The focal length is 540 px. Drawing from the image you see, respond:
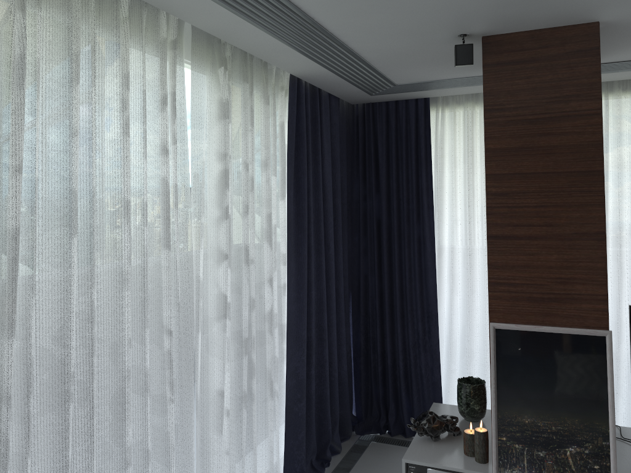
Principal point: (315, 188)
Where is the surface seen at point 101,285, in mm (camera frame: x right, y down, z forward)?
(-770, 351, 1956)

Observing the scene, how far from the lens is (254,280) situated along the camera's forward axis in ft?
9.48

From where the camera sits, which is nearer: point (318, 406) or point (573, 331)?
point (573, 331)

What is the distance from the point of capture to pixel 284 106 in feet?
10.8

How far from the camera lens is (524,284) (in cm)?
248

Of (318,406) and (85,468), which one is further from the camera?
(318,406)

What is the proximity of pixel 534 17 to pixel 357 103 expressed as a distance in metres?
2.04

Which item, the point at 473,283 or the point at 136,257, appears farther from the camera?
the point at 473,283

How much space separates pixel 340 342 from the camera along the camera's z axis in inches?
157

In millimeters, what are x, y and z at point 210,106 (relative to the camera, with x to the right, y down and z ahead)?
(-502, -391, 2603)

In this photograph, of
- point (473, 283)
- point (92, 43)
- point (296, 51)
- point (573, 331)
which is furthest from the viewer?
point (473, 283)

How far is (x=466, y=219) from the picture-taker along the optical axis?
403 cm

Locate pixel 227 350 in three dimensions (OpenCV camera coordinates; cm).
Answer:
(-42, 79, 263)

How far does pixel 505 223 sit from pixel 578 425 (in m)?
0.92

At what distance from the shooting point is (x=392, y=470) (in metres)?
3.59

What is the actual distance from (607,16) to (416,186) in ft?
6.52

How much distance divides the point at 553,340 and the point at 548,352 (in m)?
0.06

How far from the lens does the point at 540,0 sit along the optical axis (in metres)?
2.14

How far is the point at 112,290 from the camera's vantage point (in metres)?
1.96

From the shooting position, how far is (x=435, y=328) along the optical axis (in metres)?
4.04

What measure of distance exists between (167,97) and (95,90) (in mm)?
358

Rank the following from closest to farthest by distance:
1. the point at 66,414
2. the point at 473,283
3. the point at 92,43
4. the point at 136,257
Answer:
1. the point at 66,414
2. the point at 92,43
3. the point at 136,257
4. the point at 473,283

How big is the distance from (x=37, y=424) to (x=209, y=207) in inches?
45.0
